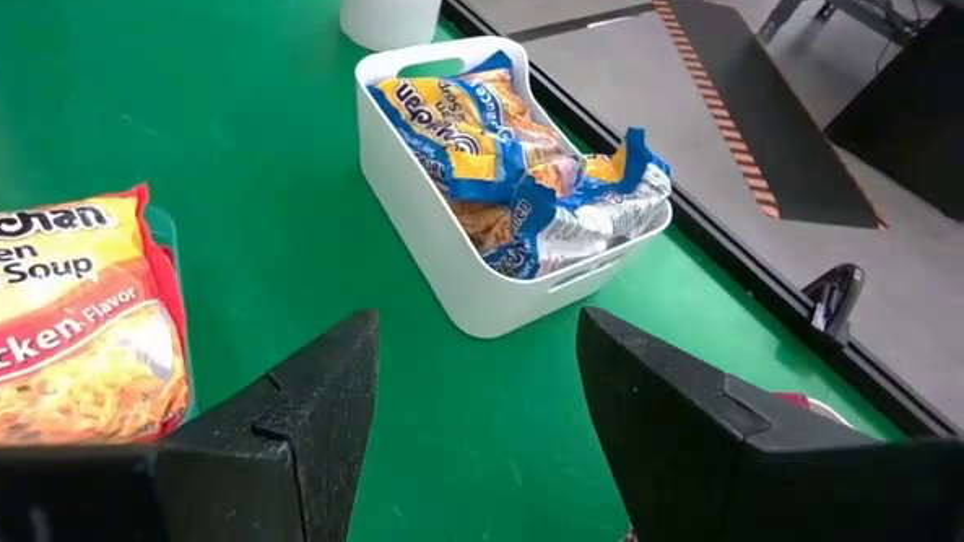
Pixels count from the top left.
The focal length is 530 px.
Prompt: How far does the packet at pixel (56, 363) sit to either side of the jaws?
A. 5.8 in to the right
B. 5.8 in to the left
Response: B. 5.8 in to the left

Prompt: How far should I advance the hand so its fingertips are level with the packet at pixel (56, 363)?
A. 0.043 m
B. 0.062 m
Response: B. 0.062 m

